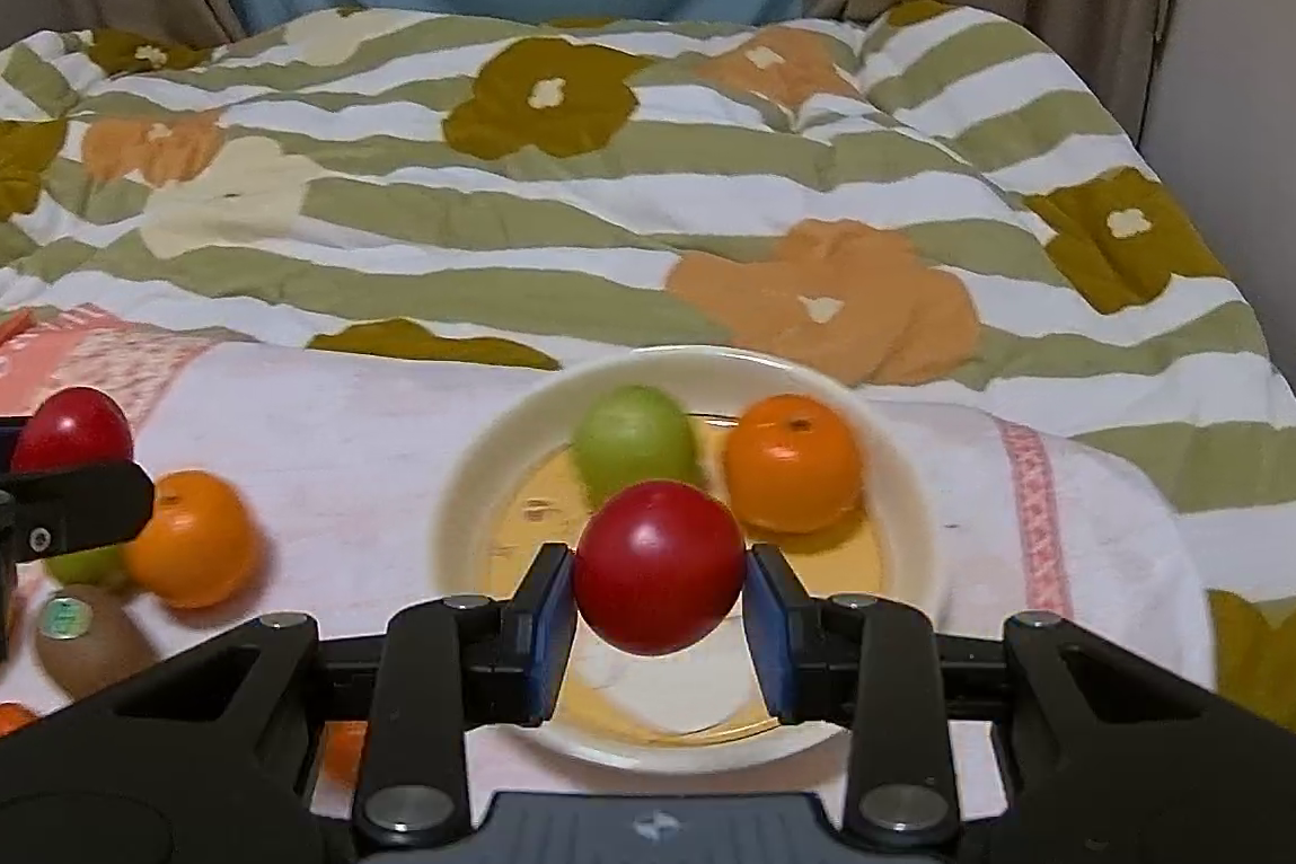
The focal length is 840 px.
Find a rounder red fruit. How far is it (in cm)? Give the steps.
Position in the image: (661, 563)
Edge pixels: (594, 631), (721, 504)
Apparent size = √((721 − 594)² + (631 − 504)²) = 180 px
True size ≈ 3.0 cm
Distance from the camera = focal length × true size / apparent size = 840 × 3.0 / 180 = 14.0 cm
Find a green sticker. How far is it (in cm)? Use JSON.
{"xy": [62, 618], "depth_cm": 26.6}
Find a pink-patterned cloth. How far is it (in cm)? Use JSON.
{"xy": [371, 450], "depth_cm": 38.6}
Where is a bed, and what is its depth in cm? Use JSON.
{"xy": [642, 213], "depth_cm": 84.2}
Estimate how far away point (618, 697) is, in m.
0.286
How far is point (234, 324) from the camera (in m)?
0.778
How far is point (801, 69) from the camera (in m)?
1.094
